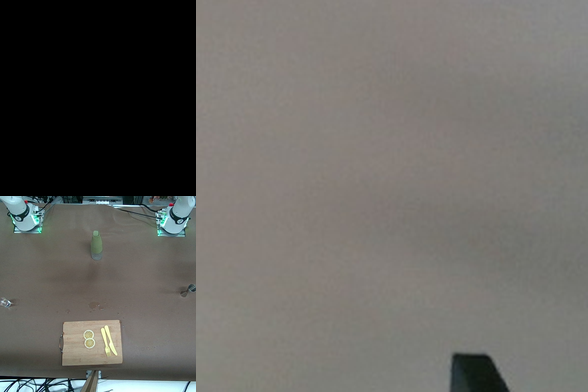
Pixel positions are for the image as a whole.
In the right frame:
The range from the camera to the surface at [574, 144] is 57.1 centimetres.
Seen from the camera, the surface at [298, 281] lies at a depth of 59.8 centimetres.
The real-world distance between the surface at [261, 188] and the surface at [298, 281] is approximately 8.1 centimetres.
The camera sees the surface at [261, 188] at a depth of 56.2 centimetres.
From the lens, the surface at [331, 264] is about 59.4 centimetres away.
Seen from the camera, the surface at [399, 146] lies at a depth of 55.8 centimetres.
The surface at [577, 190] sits 58.7 centimetres from the camera.
